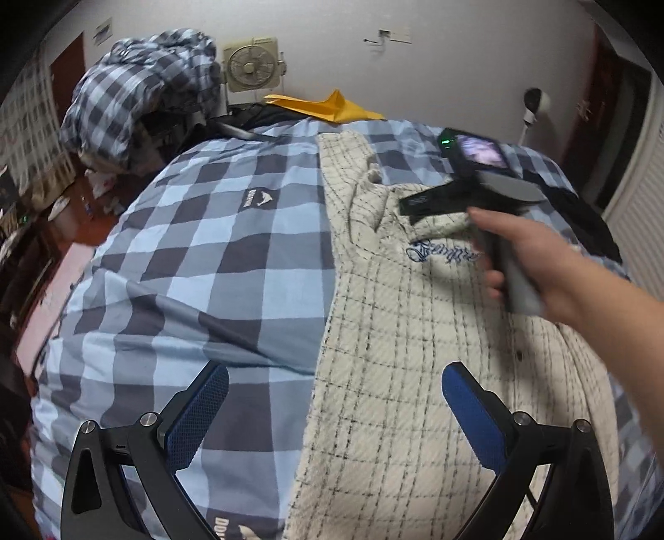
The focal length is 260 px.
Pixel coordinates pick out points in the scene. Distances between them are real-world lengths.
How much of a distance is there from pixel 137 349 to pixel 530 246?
0.441m

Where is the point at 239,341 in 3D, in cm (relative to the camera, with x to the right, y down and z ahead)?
(-11.0, 6.0, 26.8)

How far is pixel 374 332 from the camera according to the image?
0.284 meters

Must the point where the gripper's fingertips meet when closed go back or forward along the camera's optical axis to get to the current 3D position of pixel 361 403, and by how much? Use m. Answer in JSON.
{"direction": "forward", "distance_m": 0.107}

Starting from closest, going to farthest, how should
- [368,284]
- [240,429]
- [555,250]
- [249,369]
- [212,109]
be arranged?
[555,250] → [240,429] → [249,369] → [368,284] → [212,109]

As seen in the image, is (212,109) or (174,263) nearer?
(174,263)

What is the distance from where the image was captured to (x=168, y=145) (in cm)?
127.7

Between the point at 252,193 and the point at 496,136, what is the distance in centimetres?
221.8

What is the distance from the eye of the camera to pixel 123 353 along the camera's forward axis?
0.248 m

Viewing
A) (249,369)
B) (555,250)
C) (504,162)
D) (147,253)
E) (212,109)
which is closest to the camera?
(555,250)

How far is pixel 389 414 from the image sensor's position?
0.775 ft

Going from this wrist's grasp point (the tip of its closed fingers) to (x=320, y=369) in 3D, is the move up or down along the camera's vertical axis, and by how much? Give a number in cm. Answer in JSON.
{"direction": "down", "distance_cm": 4.7}

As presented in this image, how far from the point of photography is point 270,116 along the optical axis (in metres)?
0.680

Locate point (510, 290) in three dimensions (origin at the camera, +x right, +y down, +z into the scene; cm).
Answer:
(15.3, 0.2, 18.9)

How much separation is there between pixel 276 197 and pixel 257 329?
0.912 feet

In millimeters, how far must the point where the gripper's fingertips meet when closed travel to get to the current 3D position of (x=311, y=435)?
132

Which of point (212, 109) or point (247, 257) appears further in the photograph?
point (212, 109)

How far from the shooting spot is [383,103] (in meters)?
1.534

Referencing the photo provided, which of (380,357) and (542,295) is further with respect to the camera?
(380,357)

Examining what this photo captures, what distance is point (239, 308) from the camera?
1.021 ft

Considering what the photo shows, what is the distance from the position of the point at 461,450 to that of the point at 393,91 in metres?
2.069

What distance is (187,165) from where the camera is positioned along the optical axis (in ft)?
1.820

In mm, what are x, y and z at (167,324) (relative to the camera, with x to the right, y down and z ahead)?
(-226, 48, 285)

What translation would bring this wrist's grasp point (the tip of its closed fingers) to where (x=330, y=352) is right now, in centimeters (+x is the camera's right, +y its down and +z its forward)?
(-0.7, 3.2, 13.0)

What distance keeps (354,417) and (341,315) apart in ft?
0.374

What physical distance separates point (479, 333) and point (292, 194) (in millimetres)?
402

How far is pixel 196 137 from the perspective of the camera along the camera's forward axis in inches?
25.49
